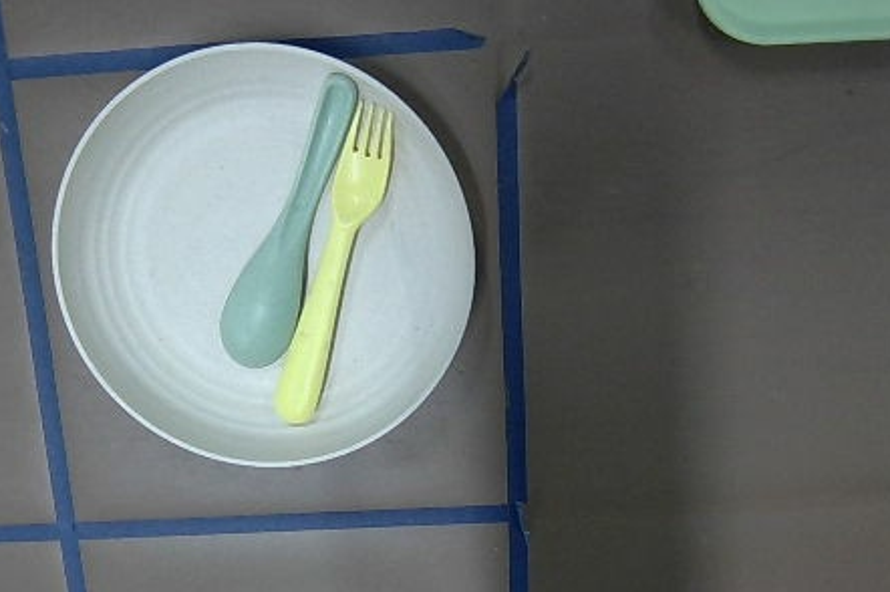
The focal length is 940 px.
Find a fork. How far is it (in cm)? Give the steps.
Pixel: (329, 282)
Edge pixels: (294, 423), (380, 108)
Size in the image = √((380 − 294)² + (423 − 108)²) = 327 px
Physical size ≈ 16.0 cm
Depth = focal length × physical size ÷ size in the image = 940 × 16.0 ÷ 327 = 46.0 cm
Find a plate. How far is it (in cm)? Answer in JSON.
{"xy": [150, 290], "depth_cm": 47.0}
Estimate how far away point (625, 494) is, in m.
0.492
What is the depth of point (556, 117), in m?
0.444
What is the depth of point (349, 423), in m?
0.483
